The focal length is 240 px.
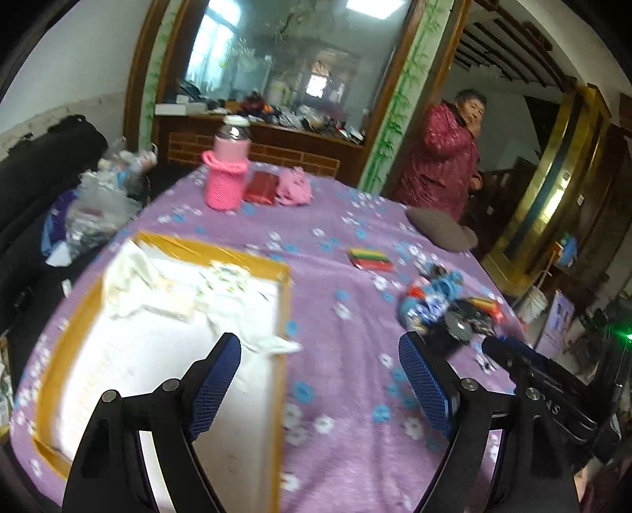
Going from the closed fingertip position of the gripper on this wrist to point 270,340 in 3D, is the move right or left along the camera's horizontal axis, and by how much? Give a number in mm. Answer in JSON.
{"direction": "left", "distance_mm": 54}

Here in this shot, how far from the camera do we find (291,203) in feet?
1.798

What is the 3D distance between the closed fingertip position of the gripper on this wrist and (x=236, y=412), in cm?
13.9

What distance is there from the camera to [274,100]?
3.648 feet

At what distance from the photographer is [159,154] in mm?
1085

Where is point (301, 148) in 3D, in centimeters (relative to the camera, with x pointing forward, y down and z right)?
(114.1, -62.1, -9.1)

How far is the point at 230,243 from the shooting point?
36.9 cm

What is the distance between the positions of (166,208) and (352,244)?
37.3cm

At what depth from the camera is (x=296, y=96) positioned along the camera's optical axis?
1.104m

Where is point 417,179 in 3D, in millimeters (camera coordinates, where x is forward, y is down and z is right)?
(1166, -481, 518)

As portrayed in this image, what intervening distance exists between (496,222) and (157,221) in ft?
12.075

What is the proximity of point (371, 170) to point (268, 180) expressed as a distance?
1.030 metres

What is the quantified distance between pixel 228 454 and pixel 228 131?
488 mm

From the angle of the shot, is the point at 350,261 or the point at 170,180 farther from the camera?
the point at 170,180

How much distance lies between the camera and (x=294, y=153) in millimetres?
1152

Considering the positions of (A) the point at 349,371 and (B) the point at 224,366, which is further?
(A) the point at 349,371

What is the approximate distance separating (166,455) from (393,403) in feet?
0.849

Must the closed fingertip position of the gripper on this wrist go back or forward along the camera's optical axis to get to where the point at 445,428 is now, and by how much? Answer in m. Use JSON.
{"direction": "back", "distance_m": 0.069}

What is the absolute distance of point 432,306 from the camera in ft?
1.102

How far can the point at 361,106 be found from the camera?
1157mm

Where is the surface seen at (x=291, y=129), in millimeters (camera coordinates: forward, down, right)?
(1059, -692, -138)

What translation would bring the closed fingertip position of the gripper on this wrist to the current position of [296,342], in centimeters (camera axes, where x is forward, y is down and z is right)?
(14.5, 4.9, -2.6)

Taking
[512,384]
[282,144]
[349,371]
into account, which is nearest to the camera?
[349,371]

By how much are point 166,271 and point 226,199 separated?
23.0 cm

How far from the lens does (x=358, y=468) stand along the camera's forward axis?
175 mm

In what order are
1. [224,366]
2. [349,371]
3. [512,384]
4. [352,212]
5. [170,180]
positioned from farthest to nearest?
[170,180], [352,212], [512,384], [349,371], [224,366]

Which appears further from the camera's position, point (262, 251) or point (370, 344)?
point (262, 251)
